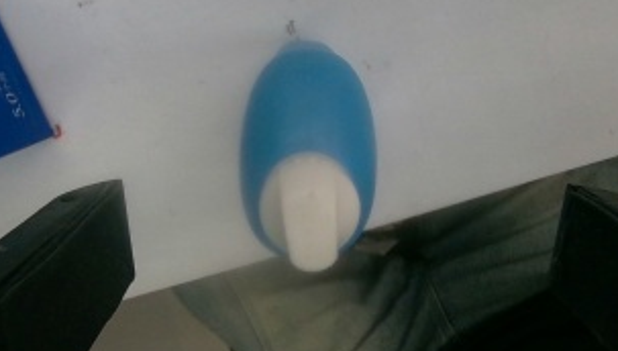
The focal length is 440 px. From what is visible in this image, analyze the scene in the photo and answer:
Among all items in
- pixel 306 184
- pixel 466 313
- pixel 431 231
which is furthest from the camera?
pixel 431 231

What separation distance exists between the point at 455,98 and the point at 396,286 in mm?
261

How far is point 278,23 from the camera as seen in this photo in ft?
0.990

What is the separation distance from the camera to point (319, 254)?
136mm

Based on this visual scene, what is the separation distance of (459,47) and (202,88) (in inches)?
7.23

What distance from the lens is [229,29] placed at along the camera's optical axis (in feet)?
0.990

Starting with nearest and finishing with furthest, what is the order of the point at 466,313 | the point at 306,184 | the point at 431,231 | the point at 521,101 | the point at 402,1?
the point at 306,184, the point at 402,1, the point at 521,101, the point at 466,313, the point at 431,231

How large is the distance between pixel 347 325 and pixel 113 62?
1.185 feet

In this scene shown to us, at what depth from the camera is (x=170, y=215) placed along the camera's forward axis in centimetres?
34.2

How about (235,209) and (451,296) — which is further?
(451,296)

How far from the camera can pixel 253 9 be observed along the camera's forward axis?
0.298 meters

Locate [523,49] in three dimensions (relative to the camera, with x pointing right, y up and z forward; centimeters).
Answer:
(15.0, 8.8, 31.3)

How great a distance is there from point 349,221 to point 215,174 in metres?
0.208

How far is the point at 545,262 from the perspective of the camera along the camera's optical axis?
1.446 ft

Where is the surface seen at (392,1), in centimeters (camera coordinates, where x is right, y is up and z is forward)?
(5.7, 11.9, 30.0)

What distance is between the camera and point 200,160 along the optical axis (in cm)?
33.0

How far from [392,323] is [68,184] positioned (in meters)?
0.359

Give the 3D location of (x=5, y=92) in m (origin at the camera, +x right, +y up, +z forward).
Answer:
(-0.197, 0.054, 0.277)

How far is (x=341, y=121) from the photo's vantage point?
0.531 feet

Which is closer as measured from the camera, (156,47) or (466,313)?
(156,47)

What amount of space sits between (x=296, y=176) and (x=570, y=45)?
27.0 centimetres

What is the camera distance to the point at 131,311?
111.1 cm

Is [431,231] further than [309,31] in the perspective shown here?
Yes
